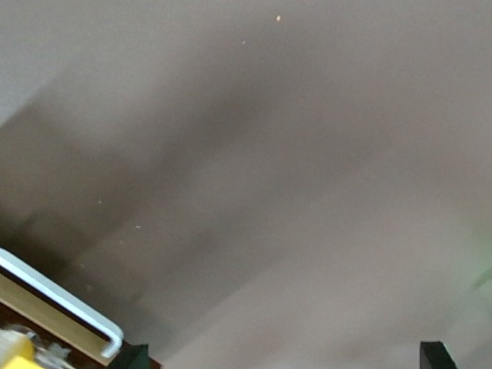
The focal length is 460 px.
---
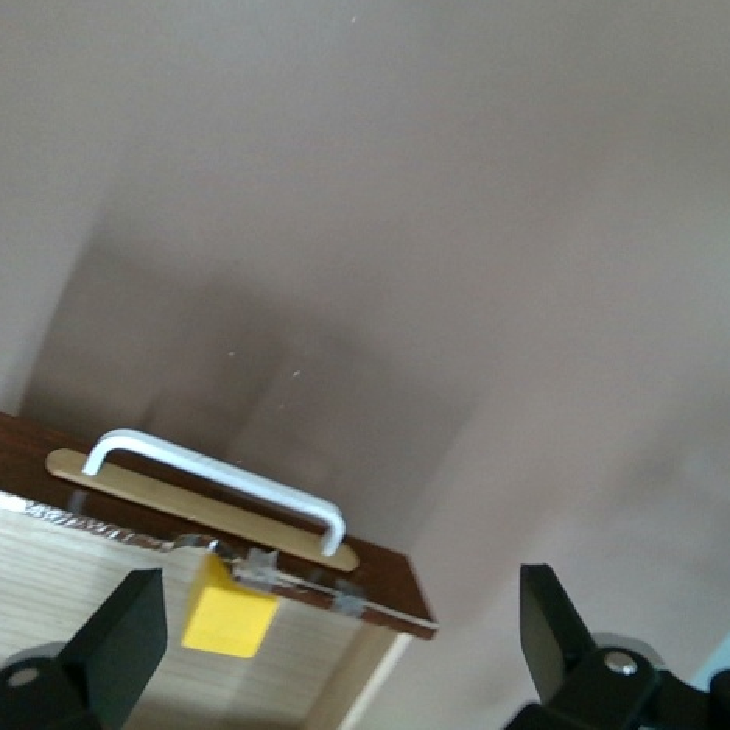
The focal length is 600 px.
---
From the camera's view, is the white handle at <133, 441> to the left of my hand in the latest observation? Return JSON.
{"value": true}

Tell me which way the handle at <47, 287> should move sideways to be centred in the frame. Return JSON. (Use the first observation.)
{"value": "right"}

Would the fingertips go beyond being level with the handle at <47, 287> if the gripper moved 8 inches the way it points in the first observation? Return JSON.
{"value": false}

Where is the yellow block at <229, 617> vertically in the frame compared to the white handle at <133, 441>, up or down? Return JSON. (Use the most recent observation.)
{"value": "down"}

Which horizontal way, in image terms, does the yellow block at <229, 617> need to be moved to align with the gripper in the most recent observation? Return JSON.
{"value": "right"}

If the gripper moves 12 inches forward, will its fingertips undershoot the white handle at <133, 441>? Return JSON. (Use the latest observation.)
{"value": false}

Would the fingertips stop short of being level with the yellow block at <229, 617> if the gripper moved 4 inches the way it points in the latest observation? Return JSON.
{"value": true}

